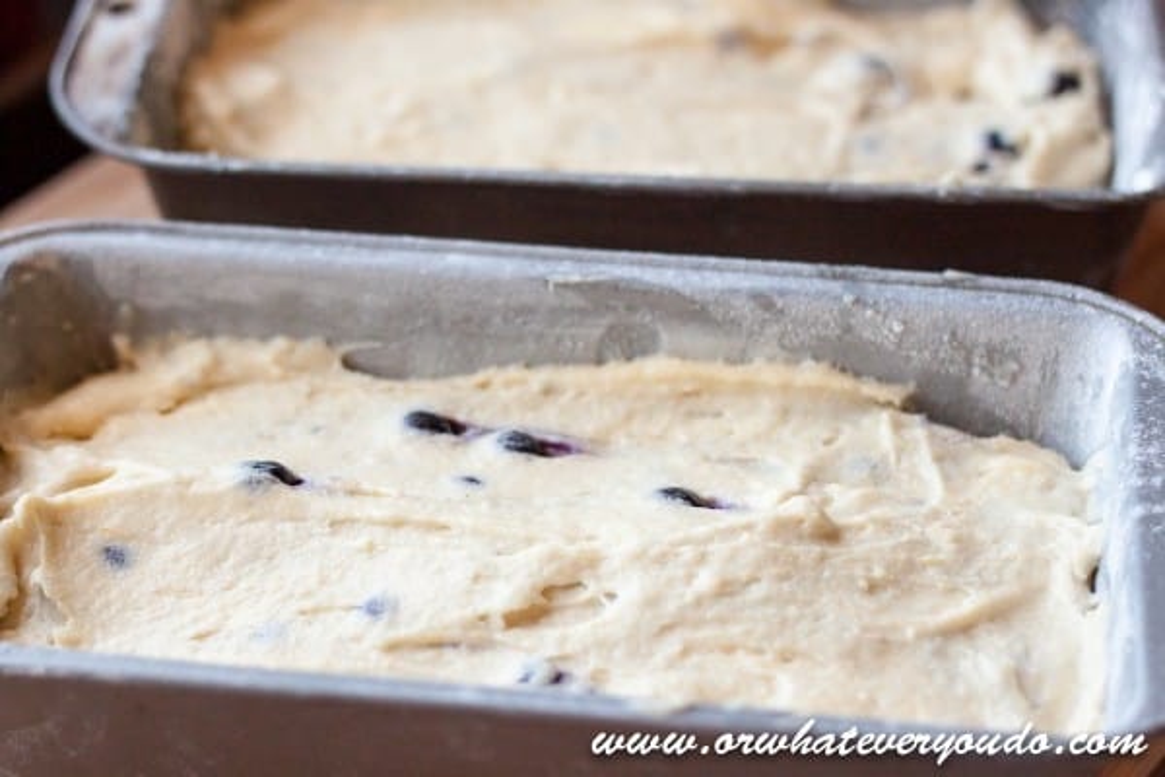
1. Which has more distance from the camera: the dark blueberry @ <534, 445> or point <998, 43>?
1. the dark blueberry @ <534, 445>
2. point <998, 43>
2.
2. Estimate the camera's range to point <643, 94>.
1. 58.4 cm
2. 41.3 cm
1.
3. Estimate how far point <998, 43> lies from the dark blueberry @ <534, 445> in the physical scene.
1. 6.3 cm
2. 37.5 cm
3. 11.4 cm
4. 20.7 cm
4.
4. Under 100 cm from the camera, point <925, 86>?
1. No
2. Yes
2.
